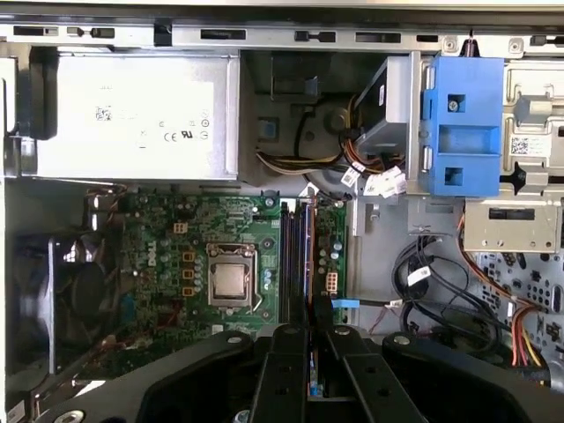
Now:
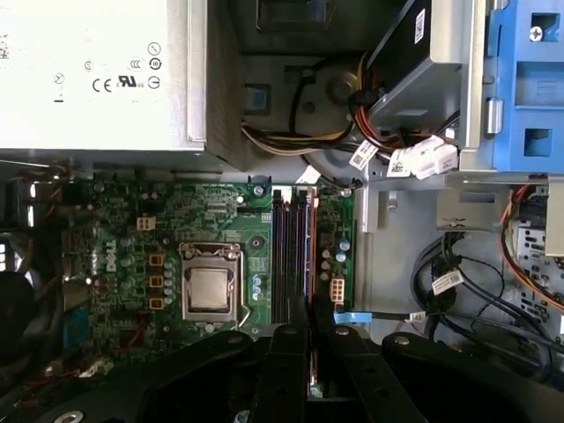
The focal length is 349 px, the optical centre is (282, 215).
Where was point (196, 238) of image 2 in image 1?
[220, 240]
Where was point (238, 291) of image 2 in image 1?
[252, 282]
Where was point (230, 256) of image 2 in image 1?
[246, 254]
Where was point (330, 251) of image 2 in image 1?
[326, 251]
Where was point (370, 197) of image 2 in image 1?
[359, 208]
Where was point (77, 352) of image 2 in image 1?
[124, 330]
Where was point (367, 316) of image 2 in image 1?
[355, 303]
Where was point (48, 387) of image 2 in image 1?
[104, 355]
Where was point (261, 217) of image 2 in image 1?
[271, 223]
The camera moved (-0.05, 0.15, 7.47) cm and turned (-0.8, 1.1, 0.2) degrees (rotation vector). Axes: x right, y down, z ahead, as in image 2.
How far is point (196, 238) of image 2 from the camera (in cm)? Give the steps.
Match in image 1: (220, 240)
Lens distortion: small
Corrected for the turn = (220, 240) rotated by (0.8, -1.1, -0.2) degrees = (213, 235)
Disparity in x = 213 - 196 = 17 px
Pixels from centre = 213 - 282 = -69 px
Depth = (focal length * move right - pixels from centre * move ahead) / disparity = (349 * (-0.05) - (-69) * 7.47) / 17 = (-17.45 - (-515.43)) / 17 = 497.98 / 17 = 29.3 cm
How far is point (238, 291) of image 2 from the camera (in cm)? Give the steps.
Match in image 1: (252, 282)
Lens distortion: small
Corrected for the turn = (252, 282) rotated by (0.8, -1.1, -0.2) degrees = (246, 277)
Disparity in y = 277 - 291 = -14 px
Pixels from centre = 277 - 215 = 62 px
Depth = (focal length * move down - pixels from centre * move ahead) / disparity = (349 * 0.15 - 62 * 7.47) / (-14) = (52.35 - 463.14) / (-14) = -410.79 / (-14) = 29.3 cm
